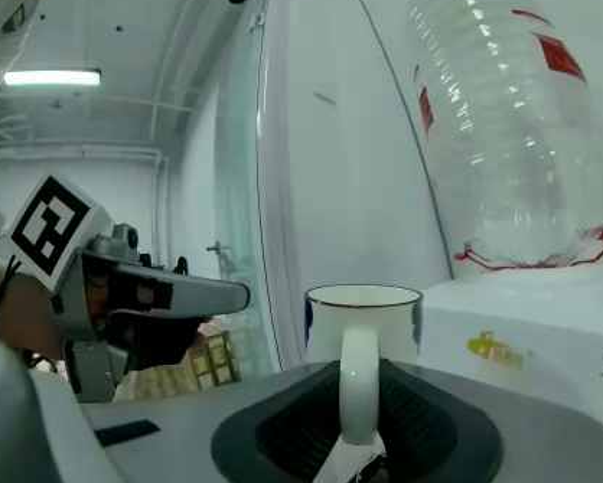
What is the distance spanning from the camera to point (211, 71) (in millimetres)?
2290

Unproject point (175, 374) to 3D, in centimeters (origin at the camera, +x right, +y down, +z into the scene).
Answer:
(-118.9, 114.0, 172.7)

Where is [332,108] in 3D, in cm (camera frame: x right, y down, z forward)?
(8.5, -44.5, 66.9)

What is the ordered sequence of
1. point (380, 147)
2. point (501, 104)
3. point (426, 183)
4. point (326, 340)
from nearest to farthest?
1. point (326, 340)
2. point (501, 104)
3. point (426, 183)
4. point (380, 147)

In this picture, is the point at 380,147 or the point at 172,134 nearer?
the point at 380,147

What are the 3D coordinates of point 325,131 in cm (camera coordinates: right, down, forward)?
(6.2, -34.0, 64.1)

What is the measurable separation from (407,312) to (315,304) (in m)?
0.05

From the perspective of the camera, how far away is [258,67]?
1.885 ft

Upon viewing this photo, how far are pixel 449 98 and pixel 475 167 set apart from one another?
0.328 feet

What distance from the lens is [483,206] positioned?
205mm

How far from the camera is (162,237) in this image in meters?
3.46

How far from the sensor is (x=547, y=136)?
0.418ft

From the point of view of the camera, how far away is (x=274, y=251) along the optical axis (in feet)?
1.71

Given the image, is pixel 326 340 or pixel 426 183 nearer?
pixel 326 340

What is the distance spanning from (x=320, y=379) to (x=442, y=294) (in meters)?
0.20

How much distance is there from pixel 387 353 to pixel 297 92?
708 mm

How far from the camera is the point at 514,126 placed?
0.16m

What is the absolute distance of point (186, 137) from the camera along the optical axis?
2.98 metres

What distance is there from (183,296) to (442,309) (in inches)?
9.18

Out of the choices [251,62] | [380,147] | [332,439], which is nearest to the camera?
[332,439]

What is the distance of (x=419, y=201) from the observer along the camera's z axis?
49.0 cm

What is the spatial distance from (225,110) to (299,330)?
42.66 inches

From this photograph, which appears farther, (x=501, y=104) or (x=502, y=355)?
(x=501, y=104)
